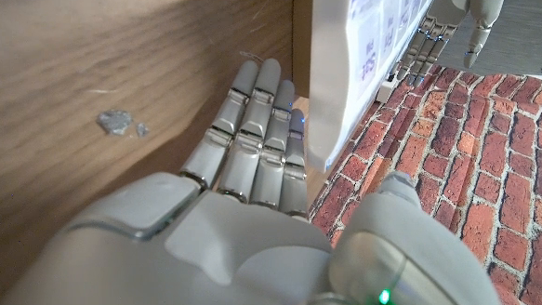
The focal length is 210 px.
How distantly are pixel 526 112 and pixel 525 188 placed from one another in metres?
0.35

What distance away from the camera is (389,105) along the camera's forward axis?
813mm

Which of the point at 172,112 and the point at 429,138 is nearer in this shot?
the point at 172,112

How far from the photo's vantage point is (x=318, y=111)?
0.13 meters

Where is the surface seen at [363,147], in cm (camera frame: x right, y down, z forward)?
(32.6, -1.6, 70.5)

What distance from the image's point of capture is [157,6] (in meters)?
0.10

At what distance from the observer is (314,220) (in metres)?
0.56

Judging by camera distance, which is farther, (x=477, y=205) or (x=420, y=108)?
(x=420, y=108)

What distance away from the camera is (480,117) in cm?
71.8

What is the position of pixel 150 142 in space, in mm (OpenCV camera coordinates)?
(-70, -5, 124)

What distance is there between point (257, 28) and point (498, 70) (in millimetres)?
2149

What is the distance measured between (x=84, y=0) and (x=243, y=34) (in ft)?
0.29

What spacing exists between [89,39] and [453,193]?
78.2cm

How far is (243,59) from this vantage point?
0.16 metres

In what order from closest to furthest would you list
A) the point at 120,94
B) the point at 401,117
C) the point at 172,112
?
the point at 120,94, the point at 172,112, the point at 401,117

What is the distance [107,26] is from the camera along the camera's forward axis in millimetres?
90

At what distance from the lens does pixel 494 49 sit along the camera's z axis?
1.41 meters

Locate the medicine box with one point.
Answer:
[352, 59]
